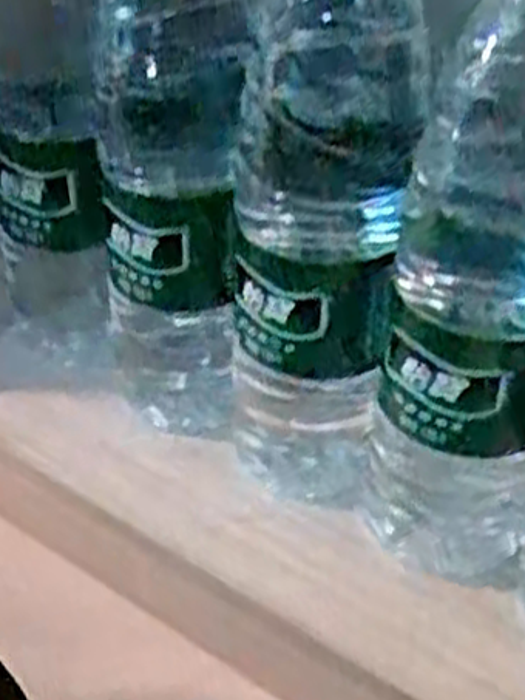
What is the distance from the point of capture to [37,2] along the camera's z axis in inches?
27.81

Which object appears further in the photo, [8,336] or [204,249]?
[8,336]

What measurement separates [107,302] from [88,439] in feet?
0.268

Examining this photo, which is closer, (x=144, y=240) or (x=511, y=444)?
(x=511, y=444)

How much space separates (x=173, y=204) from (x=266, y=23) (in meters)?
0.104

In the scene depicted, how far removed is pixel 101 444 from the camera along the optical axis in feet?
2.218

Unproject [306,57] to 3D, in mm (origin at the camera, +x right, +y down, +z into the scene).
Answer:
(18, -128, 543)

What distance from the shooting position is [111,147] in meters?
0.617

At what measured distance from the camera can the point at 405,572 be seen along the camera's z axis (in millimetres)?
623

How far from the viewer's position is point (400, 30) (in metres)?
0.524

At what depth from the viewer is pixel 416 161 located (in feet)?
1.744

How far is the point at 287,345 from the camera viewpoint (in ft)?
1.932

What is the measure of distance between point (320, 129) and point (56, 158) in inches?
6.02

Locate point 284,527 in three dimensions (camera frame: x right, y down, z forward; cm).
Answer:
(1.3, 9.9, 64.3)

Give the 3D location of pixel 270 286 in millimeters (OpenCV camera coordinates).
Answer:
(3, -30, 571)

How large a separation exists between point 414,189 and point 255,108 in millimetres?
88

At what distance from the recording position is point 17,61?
2.414ft

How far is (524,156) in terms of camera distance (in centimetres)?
51.1

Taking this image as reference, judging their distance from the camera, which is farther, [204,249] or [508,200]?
[204,249]

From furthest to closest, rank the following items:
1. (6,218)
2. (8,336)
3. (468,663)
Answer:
(8,336) > (6,218) > (468,663)

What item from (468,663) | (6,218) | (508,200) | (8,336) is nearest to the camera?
(508,200)

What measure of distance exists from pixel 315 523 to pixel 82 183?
224 mm

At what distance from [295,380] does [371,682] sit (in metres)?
0.161
